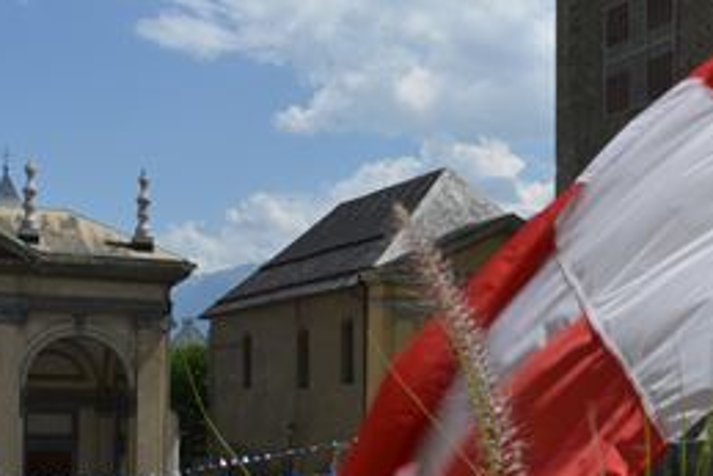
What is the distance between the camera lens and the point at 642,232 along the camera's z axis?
6379 millimetres

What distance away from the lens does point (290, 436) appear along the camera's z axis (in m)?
56.9

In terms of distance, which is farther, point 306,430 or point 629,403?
point 306,430

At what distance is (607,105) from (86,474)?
2157 cm

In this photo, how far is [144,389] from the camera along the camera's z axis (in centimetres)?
4507

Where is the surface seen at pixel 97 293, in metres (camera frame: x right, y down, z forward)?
(-8.40, 1.80, 44.97)

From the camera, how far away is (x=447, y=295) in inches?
121

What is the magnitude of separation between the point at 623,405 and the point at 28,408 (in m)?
42.6

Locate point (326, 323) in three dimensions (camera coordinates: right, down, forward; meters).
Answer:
(-1.21, 3.41, 55.23)

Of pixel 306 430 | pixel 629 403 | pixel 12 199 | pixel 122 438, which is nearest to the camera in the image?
pixel 629 403

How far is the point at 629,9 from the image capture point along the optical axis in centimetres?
4690

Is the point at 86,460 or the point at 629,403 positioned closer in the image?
the point at 629,403

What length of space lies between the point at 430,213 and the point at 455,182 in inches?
187

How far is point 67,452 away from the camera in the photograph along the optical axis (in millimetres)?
46655

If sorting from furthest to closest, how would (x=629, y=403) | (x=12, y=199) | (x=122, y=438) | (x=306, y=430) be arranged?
(x=12, y=199)
(x=306, y=430)
(x=122, y=438)
(x=629, y=403)

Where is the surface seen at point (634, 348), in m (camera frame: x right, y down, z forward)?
(1.17, 0.47, 5.86)

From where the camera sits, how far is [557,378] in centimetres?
594

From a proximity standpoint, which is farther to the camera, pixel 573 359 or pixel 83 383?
pixel 83 383

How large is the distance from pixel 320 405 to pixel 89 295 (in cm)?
1316

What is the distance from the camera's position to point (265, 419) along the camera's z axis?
198 ft

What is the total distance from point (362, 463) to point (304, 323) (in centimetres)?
5167

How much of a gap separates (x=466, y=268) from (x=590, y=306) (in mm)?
42857

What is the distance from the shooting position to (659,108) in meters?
7.08
